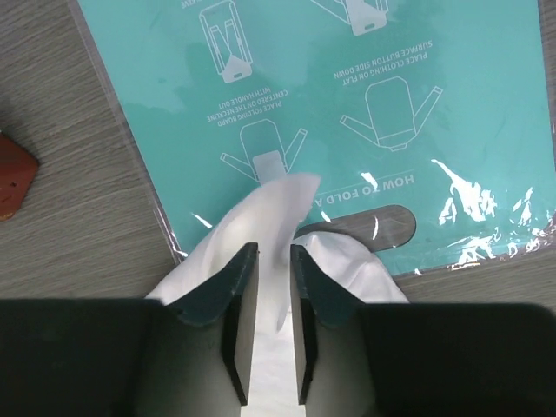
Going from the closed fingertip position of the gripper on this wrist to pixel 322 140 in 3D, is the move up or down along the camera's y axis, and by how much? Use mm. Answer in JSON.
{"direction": "up", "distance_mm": 61}

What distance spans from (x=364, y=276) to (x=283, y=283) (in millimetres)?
54

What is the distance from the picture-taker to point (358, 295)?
228 millimetres

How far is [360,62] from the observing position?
0.652ft

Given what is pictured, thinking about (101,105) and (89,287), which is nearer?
(101,105)

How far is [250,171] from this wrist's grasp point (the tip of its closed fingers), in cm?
9.2

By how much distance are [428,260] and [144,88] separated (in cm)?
22.2

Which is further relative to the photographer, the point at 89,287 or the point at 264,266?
the point at 89,287

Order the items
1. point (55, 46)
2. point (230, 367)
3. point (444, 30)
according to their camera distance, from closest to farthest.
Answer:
1. point (230, 367)
2. point (444, 30)
3. point (55, 46)

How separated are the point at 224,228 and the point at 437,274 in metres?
0.148

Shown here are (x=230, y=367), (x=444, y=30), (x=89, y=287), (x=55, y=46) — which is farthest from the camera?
(x=89, y=287)

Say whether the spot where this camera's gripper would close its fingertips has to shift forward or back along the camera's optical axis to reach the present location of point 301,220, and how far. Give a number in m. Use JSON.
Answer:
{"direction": "forward", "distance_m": 0.082}

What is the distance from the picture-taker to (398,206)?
0.727ft

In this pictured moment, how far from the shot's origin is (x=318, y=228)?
0.235 metres

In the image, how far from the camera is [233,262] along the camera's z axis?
0.113 meters

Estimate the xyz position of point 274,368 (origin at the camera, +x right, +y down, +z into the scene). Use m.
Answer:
(-0.004, 0.132, 0.277)

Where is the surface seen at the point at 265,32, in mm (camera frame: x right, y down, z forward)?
(-8, -104, 201)

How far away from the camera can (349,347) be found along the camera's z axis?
1.79 inches

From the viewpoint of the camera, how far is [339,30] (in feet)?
0.640

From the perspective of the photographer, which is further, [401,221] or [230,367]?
[401,221]

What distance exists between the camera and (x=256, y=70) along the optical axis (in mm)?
209

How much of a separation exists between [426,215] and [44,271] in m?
0.303

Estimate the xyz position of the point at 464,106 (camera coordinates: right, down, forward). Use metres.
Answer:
(0.108, -0.060, 0.198)

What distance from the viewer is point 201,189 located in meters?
0.238

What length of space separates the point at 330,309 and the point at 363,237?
0.163 metres

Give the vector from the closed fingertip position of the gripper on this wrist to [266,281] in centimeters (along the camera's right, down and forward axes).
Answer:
(-0.6, 2.9, 7.2)

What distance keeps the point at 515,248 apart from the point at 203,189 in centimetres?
21.1
